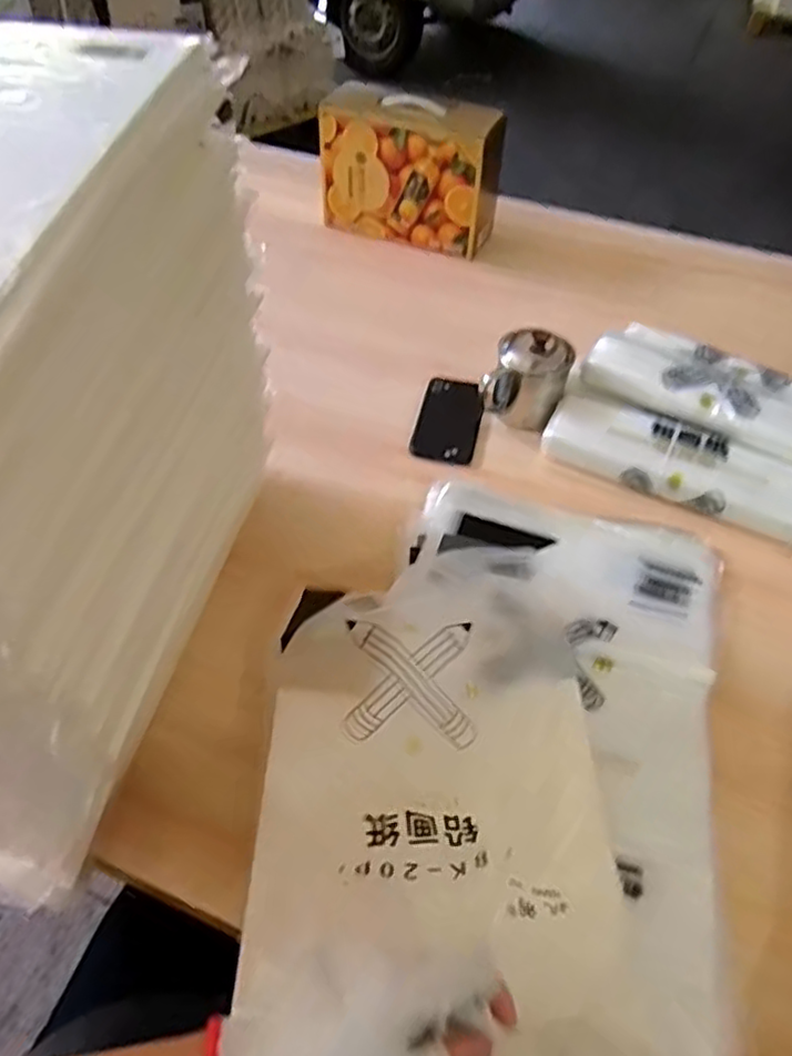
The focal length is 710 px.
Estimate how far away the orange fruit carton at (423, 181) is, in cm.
109.1
